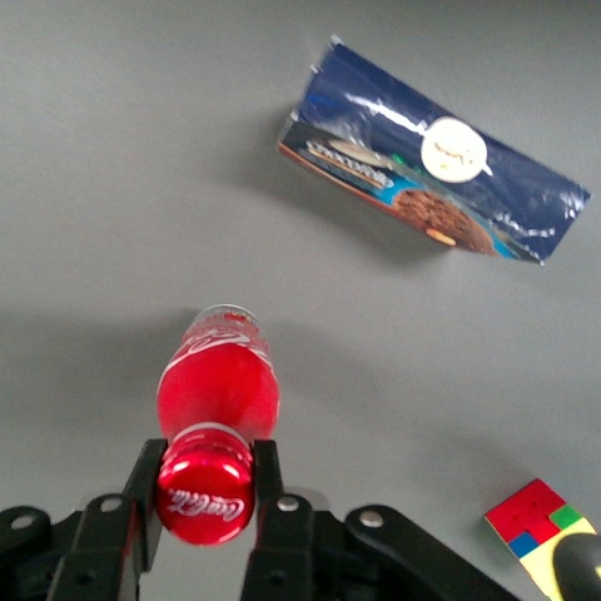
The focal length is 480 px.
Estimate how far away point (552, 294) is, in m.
0.38
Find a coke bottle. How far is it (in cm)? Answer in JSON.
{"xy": [219, 388], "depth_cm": 18.0}
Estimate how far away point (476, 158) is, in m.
0.24
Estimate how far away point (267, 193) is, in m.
0.37
